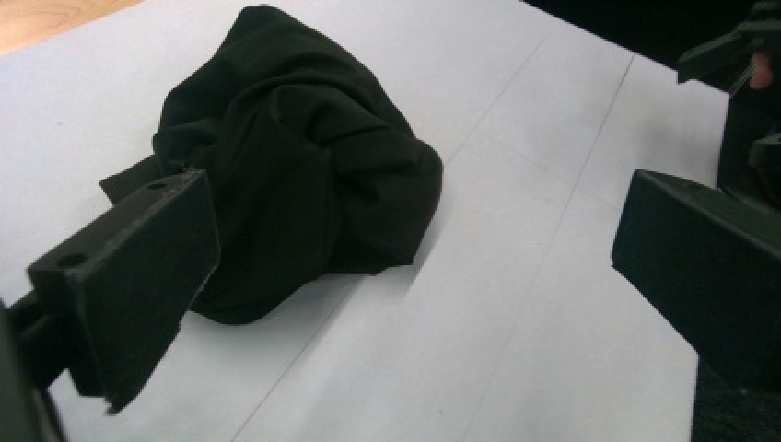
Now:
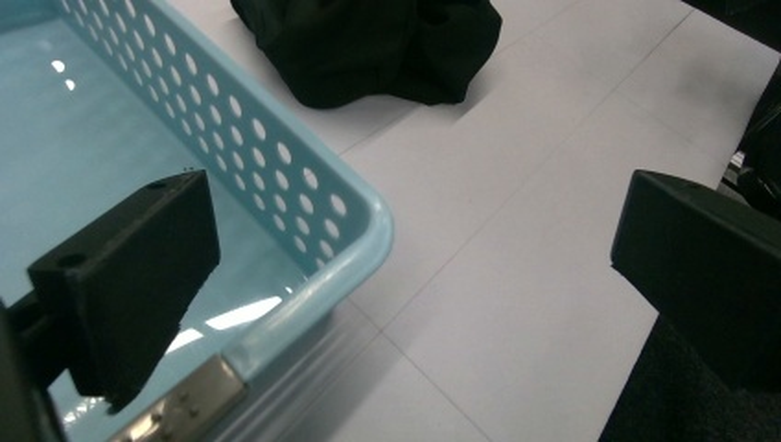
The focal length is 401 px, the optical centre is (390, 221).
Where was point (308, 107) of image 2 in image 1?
[230, 326]
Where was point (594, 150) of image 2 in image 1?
[568, 280]
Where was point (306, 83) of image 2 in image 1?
[216, 309]
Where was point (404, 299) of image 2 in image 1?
out of view
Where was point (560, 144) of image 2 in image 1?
[531, 284]
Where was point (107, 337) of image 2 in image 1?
on the gripper
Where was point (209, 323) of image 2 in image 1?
out of view
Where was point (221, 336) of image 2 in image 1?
out of view
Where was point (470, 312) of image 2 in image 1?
out of view
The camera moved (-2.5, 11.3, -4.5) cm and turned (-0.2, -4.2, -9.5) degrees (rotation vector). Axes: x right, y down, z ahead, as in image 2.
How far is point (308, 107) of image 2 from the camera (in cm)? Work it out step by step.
Same point in image 1: (230, 326)
Lens distortion: small
Corrected for the turn = (230, 326) rotated by (0.2, 4.2, 9.5) degrees = (249, 297)
Disparity in y = 297 − 107 = 190 px
Pixels from centre = 297 − 221 = 76 px
Depth = (focal length × move down − pixels from centre × move ahead) ÷ disparity = (401 × 11.3 − 76 × (-4.5)) ÷ 190 = (4531.3 − (-342)) ÷ 190 = 4873.3 ÷ 190 = 25.6 cm
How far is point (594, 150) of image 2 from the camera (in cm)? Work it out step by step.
Same point in image 1: (568, 280)
Lens distortion: small
Corrected for the turn = (568, 280) rotated by (0.2, 4.2, 9.5) degrees = (591, 313)
Disparity in y = 313 − 150 = 163 px
Pixels from centre = 313 − 221 = 92 px
Depth = (focal length × move down − pixels from centre × move ahead) ÷ disparity = (401 × 11.3 − 92 × (-4.5)) ÷ 163 = (4531.3 − (-414)) ÷ 163 = 4945.3 ÷ 163 = 30.3 cm
